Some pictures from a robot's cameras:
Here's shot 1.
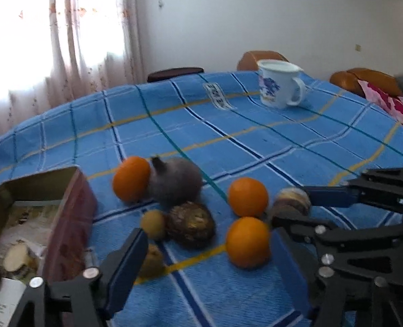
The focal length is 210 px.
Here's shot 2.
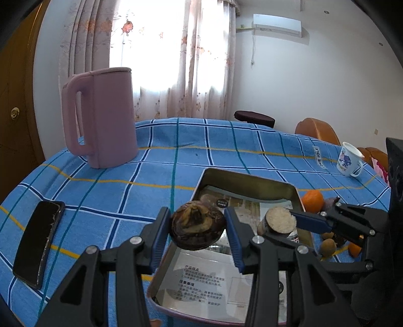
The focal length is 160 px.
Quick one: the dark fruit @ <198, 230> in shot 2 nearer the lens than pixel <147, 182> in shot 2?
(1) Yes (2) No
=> 1
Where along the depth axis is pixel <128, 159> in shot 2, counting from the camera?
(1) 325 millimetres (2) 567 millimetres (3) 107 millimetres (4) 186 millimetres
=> 1
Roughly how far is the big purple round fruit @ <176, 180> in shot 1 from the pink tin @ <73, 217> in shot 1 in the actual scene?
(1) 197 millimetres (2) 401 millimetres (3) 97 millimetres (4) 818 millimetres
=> 3
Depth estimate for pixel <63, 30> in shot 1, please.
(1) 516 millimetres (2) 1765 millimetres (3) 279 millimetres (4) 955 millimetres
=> 4
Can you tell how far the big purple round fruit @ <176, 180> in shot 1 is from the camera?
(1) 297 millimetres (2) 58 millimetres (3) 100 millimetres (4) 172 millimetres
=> 4
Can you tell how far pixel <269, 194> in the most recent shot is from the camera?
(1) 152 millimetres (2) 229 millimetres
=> 2
